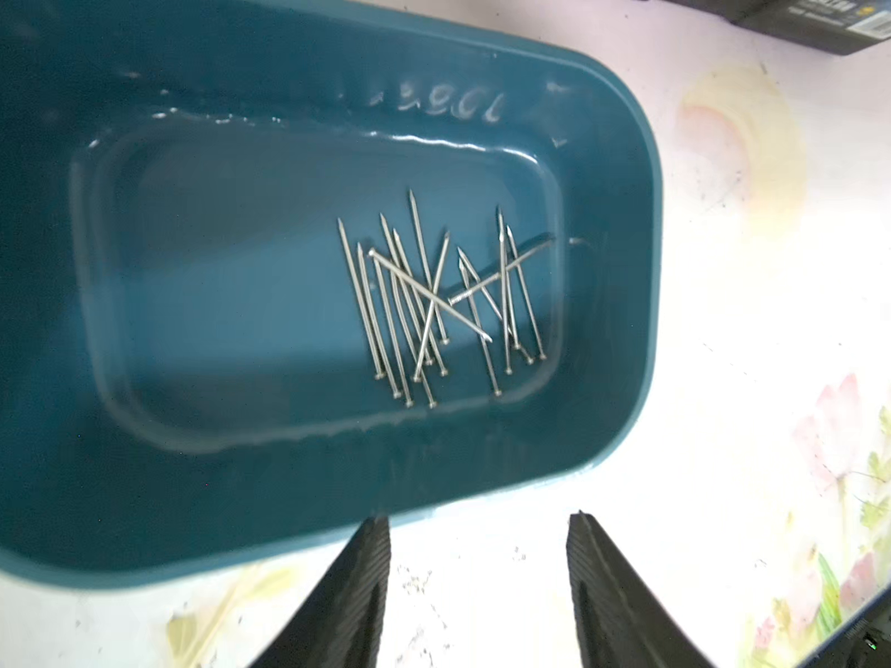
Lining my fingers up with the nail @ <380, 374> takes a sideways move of 49 millimeters left.
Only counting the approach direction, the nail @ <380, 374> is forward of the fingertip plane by 95 millimeters.
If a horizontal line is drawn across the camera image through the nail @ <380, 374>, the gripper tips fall below it.
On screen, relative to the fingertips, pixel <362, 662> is lower.
